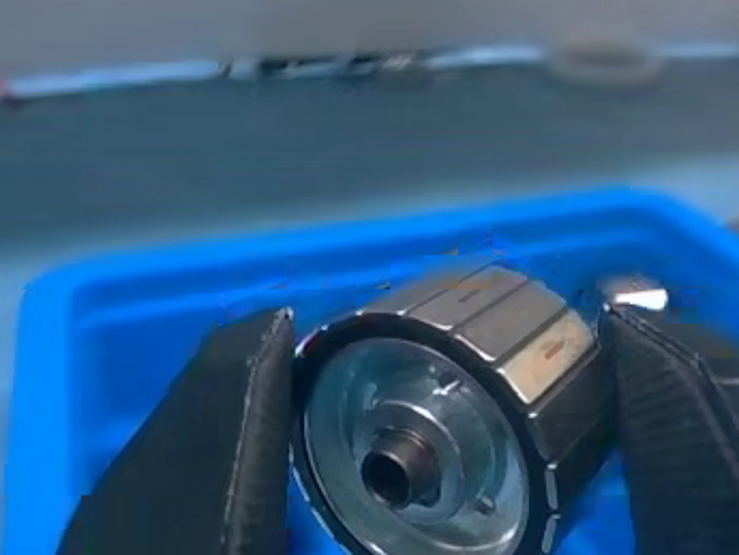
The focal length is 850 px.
Q1. Order the surface at (80, 455) and the surface at (731, 393) by distance to the camera: which is closest?
A1. The surface at (731, 393), it seems.

Q2. Which one is closer up, the metal roller at (420, 470) or the surface at (408, 238)?
A2. That's the metal roller at (420, 470).

Q3. How far off is the surface at (78, 91) from whoever took this picture? Use cm.
A3. Approximately 61.3cm.

Q4. Which sits further from the lens, the surface at (18, 86) or the surface at (637, 348)?
A4. It's the surface at (18, 86).

Q5. If I'm looking through this camera, how far away is the surface at (570, 331)? Use cm.
A5. The camera is 10.2cm from the surface at (570, 331).

